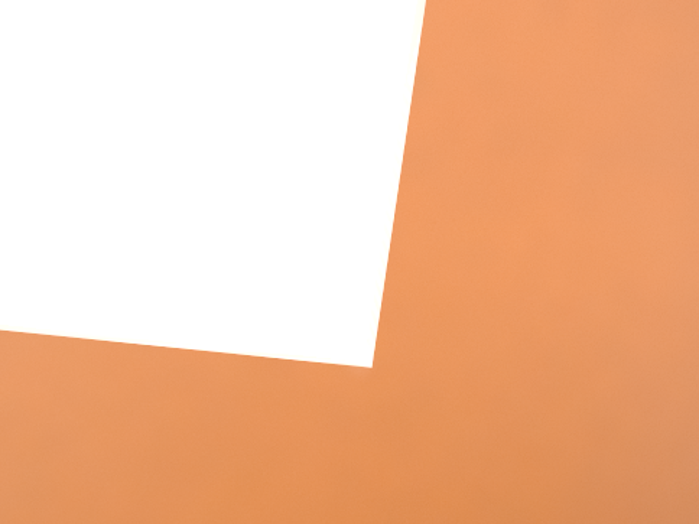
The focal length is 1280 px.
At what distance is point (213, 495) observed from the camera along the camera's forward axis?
3.53 m

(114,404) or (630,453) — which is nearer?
(114,404)

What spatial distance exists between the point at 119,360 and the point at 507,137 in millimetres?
1230

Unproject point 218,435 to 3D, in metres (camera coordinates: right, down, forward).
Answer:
(-0.35, 0.47, 3.52)

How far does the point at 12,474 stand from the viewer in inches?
134

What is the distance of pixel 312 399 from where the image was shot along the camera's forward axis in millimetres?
3568

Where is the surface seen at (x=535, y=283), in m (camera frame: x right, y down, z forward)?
(0.54, 0.06, 3.68)

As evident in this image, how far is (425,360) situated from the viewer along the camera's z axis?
3.63 metres

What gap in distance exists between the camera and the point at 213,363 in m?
3.50

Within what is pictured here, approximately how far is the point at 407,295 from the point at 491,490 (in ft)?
2.10

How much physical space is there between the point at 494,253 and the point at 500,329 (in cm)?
22

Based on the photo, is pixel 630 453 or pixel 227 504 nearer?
pixel 227 504

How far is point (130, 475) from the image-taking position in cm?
348

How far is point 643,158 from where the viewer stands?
12.2 ft

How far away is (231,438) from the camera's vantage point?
3.53 meters

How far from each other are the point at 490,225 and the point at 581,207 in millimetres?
284

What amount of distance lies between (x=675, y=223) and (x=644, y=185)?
15 cm

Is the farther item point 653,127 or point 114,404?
point 653,127

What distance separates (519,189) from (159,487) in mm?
1294

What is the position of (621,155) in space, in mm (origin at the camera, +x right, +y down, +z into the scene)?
(795, -313, 3700)

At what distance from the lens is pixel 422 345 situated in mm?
3623
